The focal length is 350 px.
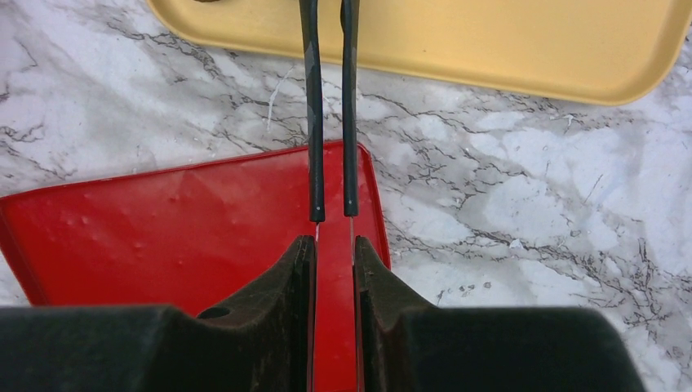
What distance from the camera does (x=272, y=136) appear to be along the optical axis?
22.6 centimetres

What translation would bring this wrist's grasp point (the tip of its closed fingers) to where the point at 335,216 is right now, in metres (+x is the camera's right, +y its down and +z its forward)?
(-0.003, -0.007, 0.091)

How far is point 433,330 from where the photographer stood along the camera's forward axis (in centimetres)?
3.2

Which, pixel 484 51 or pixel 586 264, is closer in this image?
pixel 484 51

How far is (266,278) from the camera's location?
9.6 cm

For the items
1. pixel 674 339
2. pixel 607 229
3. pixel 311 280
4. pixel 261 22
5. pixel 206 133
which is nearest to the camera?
pixel 311 280

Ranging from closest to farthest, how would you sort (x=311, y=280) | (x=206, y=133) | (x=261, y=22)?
(x=311, y=280), (x=261, y=22), (x=206, y=133)

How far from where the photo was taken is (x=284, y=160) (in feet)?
0.750

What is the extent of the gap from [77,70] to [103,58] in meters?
0.018

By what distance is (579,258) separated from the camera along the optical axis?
259 mm

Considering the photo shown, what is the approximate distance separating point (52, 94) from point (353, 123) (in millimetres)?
199

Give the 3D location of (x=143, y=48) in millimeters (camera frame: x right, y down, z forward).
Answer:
(-121, -88, 208)

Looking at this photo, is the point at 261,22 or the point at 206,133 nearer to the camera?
the point at 261,22

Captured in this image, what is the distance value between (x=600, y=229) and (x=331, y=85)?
21.6 cm

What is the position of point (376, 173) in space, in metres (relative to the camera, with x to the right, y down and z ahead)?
(0.019, -0.016, 0.235)

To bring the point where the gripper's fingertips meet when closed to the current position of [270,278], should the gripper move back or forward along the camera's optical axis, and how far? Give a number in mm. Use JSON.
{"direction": "back", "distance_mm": 54}

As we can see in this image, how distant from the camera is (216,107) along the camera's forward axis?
0.219 metres

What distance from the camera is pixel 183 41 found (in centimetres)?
20.7

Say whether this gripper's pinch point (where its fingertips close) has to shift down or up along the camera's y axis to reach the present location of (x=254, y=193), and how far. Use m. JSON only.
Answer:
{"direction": "up", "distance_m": 0.022}

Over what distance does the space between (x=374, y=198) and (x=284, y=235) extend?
0.219ft

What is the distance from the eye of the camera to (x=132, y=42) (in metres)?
0.206

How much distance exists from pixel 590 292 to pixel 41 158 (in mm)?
397

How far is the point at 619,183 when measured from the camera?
243 millimetres

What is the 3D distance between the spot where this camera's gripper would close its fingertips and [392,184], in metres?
0.099

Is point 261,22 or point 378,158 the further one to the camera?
point 378,158

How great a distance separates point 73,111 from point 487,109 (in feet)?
0.850

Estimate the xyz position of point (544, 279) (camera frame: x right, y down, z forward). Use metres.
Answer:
(0.147, 0.061, 0.264)
